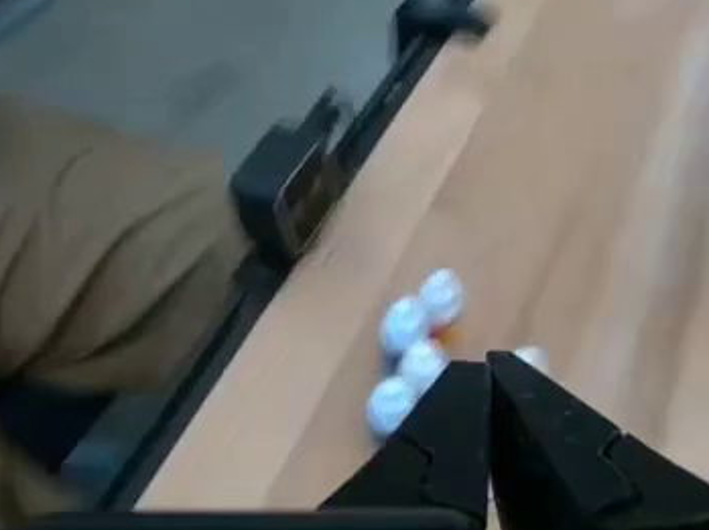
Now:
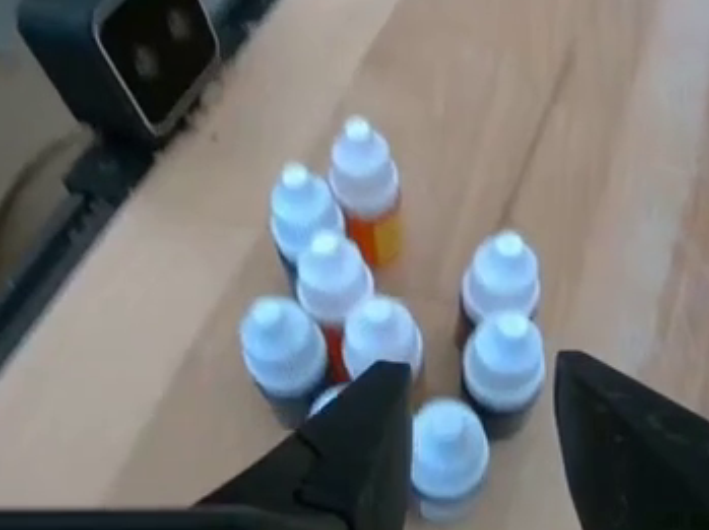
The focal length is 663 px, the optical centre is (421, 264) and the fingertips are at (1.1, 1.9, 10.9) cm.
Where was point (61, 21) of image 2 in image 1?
[259, 189]
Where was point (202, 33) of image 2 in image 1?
[329, 187]
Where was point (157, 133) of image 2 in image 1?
[297, 252]
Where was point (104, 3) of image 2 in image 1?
[286, 182]
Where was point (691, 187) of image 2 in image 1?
[649, 311]
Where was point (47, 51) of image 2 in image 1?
[247, 206]
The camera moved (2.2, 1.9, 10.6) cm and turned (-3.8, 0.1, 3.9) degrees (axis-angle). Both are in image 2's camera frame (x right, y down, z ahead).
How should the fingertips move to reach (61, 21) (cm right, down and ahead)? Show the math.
Same point in image 1: (259, 189)
Lens distortion: small
With the camera's turn undone = (259, 189) rotated by (3.8, -0.1, -3.9) degrees = (250, 155)
Parallax in x = 250 − 61 = 189 px
Pixels from centre = 250 − 421 = -171 px
Depth = (focal length × move right − pixels from centre × move ahead) / parallax = (663 × 2.2 − (-171) × 10.6) / 189 = (1458.6 − (-1812.6)) / 189 = 3271.2 / 189 = 17.3 cm
Right of the camera = (x − centre x) × depth / focal length = (61 − 421) × 17.3 / 663 = -9.4 cm
Down from the camera = (y − centre y) × depth / focal length = (21 − 264) × 17.3 / 663 = -6.3 cm
From the fingertips = (right, down, depth) − fingertips = (-9.4, -6.3, 17.3) − (1.1, 1.9, 10.9) = (-10.5, -8.2, 6.4) cm
Between the fingers? no
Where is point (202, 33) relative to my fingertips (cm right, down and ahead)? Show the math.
Same point in image 1: (329, 187)
Lens distortion: small
With the camera's turn undone = (329, 187) rotated by (3.8, -0.1, -3.9) degrees = (320, 149)
Parallax in x = 320 − 202 = 118 px
Pixels from centre = 320 − 421 = -101 px
Depth = (focal length × move right − pixels from centre × move ahead) / parallax = (663 × 2.2 − (-101) × 10.6) / 118 = (1458.6 − (-1070.6)) / 118 = 2529.2 / 118 = 21.4 cm
Right of the camera = (x − centre x) × depth / focal length = (202 − 421) × 21.4 / 663 = -7.1 cm
Down from the camera = (y − centre y) × depth / focal length = (33 − 264) × 21.4 / 663 = -7.5 cm
From the fingertips = (right, down, depth) − fingertips = (-7.1, -7.5, 21.4) − (1.1, 1.9, 10.9) = (-8.2, -9.4, 10.5) cm
Between the fingers? no
